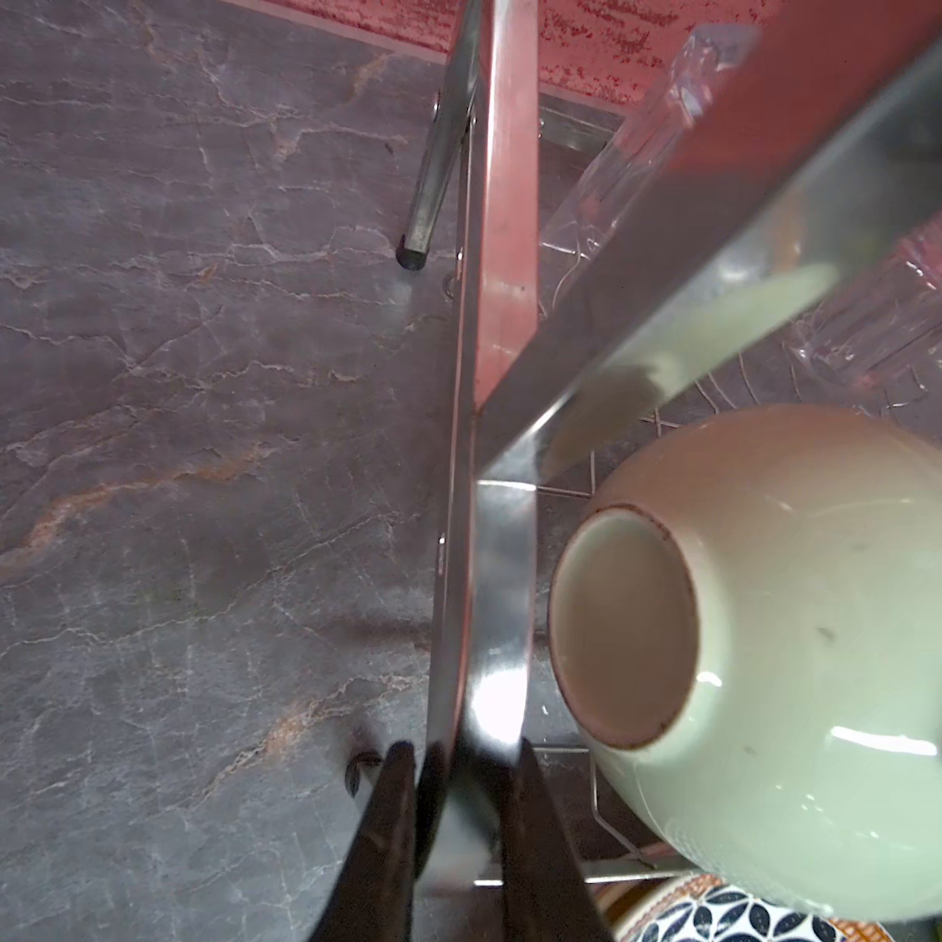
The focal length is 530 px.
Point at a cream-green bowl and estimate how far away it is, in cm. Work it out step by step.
Location: (852, 652)
Opposite edges: (733, 883), (892, 424)
Apparent size = sqrt((892 - 733)^2 + (883 - 424)^2) = 486 px
Actual size ≈ 9.8 cm
Distance = focal length * actual size / apparent size = 530 * 9.8 / 486 = 10.7 cm
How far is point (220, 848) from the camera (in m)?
0.185
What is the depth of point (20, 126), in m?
0.236
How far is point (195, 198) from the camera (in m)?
0.253
